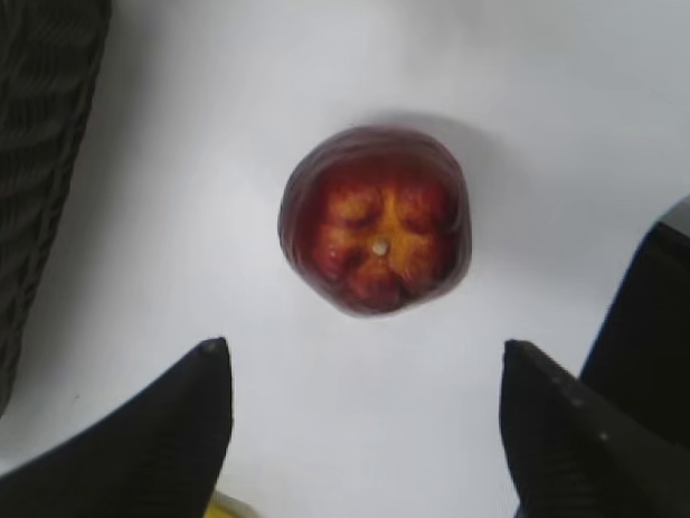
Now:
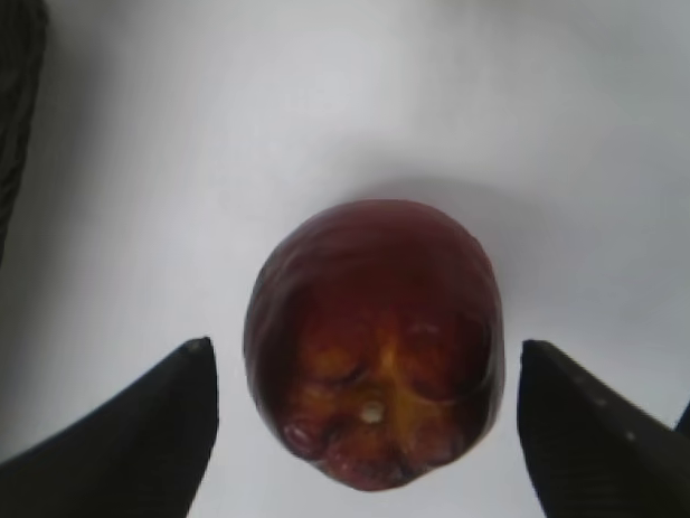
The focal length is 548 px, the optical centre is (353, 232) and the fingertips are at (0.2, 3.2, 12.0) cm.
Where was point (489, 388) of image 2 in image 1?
[458, 235]
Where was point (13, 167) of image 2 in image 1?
[81, 113]
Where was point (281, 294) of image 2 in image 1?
[311, 178]
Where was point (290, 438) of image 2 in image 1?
[322, 266]
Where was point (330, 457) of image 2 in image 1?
[350, 281]
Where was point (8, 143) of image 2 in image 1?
[82, 91]
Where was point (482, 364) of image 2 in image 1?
[453, 213]
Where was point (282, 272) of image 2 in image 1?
[310, 166]
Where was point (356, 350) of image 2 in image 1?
[368, 201]
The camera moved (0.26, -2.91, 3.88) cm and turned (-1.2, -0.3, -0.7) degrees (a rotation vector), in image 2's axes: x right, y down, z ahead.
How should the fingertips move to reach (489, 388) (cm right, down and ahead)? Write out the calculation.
Match in image 1: (458, 235)
Lens distortion: small
Corrected for the turn = (458, 235) rotated by (1.2, 0.3, 0.7) degrees = (461, 225)
Disparity in y = 225 - 388 = -163 px
Pixels from centre = 225 - 232 = -7 px
Depth = (focal length * move down - pixels from centre * move ahead) / disparity = (548 * (-2.91) - (-7) * 3.88) / (-163) = (-1594.68 - (-27.16)) / (-163) = -1567.52 / (-163) = 9.6 cm
Right of the camera = (x - centre x) * depth / focal length = (489 - 353) * 9.6 / 548 = 2.4 cm
Down from the camera = (y - centre y) * depth / focal length = (388 - 232) * 9.6 / 548 = 2.7 cm
Offset = (right, down, depth) - fingertips = (2.4, 2.7, 9.6) - (0.2, 3.2, 12.0) = (2.2, -0.5, -2.4) cm
Would the fingertips close on that exact spot? maybe
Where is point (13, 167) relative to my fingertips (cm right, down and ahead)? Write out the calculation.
Match in image 1: (81, 113)
Lens distortion: small
Corrected for the turn = (81, 113) rotated by (1.2, 0.3, 0.7) degrees = (85, 98)
Disparity in x = 85 - 13 = 72 px
Pixels from centre = 85 - 353 = -268 px
Depth = (focal length * move right - pixels from centre * move ahead) / disparity = (548 * 0.26 - (-268) * 3.88) / 72 = (142.48 - (-1039.84)) / 72 = 1182.32 / 72 = 16.4 cm
Right of the camera: about -10.0 cm
Down from the camera: about -1.9 cm
Offset = (right, down, depth) - fingertips = (-10.0, -1.9, 16.4) - (0.2, 3.2, 12.0) = (-10.2, -5.1, 4.4) cm
Would the fingertips close on that exact spot? no
